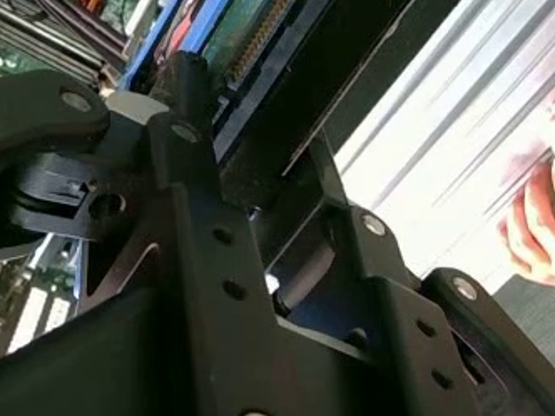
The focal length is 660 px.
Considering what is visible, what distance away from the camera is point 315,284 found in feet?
0.420

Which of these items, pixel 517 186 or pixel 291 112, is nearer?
pixel 291 112

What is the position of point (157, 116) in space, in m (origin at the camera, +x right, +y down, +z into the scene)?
(-0.023, -0.017, 0.123)

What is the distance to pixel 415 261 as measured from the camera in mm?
556

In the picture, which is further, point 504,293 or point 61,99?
point 504,293

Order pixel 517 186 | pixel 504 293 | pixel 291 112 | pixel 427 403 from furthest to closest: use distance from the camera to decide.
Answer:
pixel 504 293 > pixel 517 186 > pixel 291 112 > pixel 427 403

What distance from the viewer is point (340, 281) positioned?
0.119 meters

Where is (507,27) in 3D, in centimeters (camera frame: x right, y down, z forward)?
(14.9, -11.9, 44.7)

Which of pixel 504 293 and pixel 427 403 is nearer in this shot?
pixel 427 403

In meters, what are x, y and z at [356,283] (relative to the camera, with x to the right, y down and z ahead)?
(0.013, 0.012, 0.113)

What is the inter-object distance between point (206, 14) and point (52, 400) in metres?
0.111

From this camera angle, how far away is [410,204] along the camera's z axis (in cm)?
52.5

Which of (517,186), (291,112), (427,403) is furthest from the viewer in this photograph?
(517,186)

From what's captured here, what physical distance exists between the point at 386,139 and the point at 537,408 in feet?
1.292

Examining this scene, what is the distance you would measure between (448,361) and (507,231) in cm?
44.7

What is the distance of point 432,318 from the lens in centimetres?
10.4

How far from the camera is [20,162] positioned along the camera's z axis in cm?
10.3

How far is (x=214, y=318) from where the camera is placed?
7.9cm

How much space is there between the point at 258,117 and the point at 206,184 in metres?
0.040

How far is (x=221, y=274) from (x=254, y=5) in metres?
0.075

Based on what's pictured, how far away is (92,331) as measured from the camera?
77 millimetres

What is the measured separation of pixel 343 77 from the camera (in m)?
0.136

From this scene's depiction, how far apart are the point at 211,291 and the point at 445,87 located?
41.6 cm
